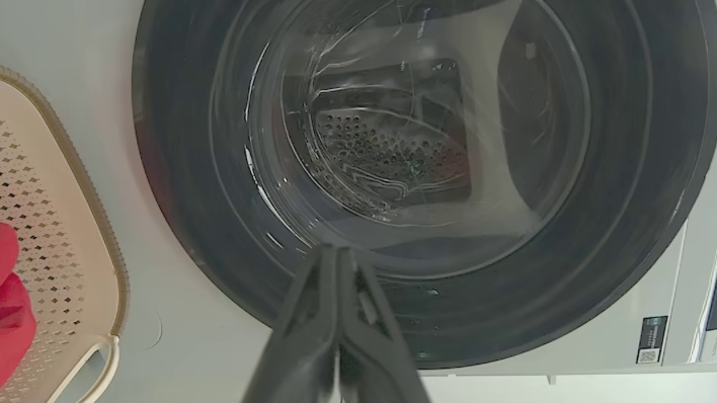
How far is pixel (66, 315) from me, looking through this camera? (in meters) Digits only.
0.414
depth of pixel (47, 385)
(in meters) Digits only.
0.383
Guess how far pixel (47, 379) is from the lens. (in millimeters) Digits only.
386
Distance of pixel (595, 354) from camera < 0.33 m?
Nope.
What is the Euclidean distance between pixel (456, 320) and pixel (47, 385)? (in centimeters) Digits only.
33.6
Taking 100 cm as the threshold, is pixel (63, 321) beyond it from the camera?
Nope.
